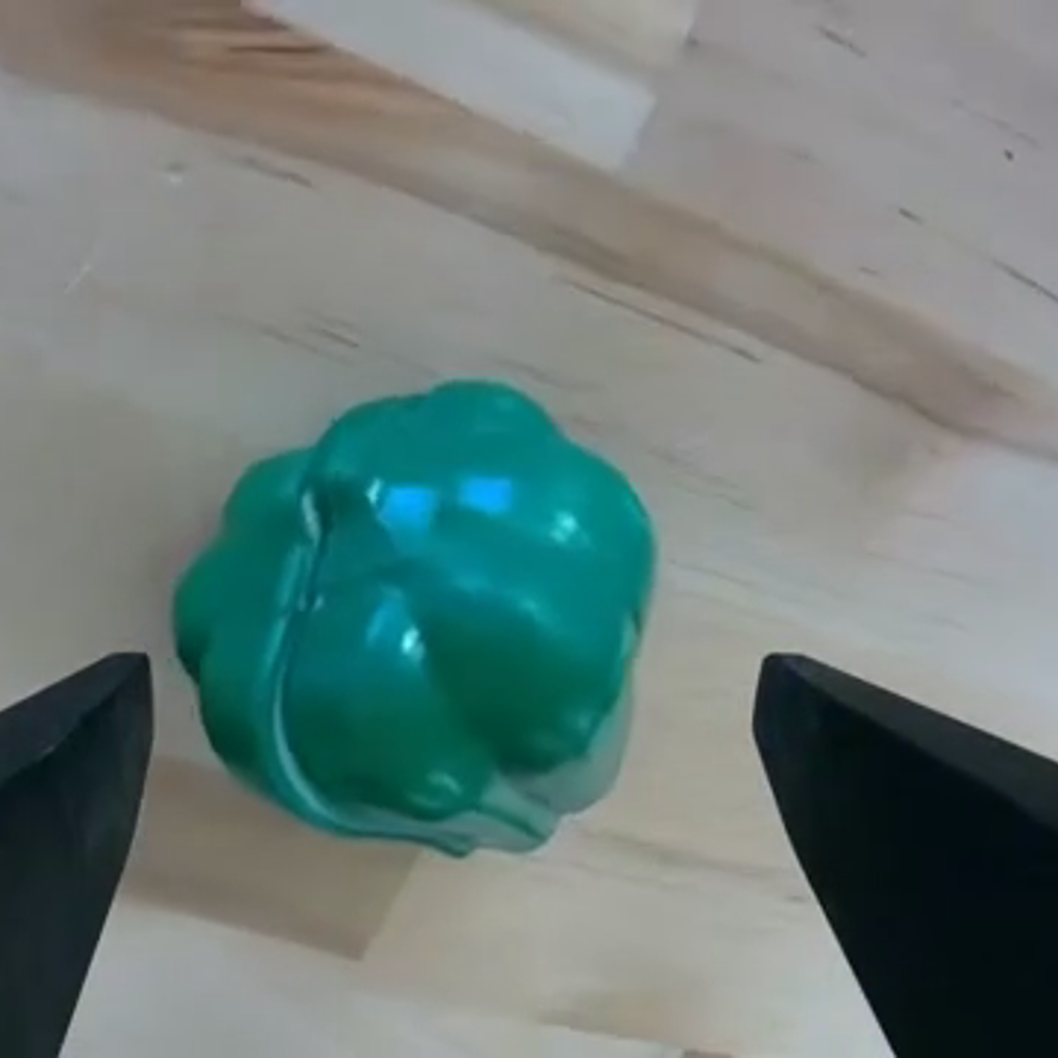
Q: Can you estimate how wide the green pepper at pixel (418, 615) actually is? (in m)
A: 0.046 m
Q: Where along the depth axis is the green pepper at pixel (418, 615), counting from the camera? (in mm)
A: 87 mm
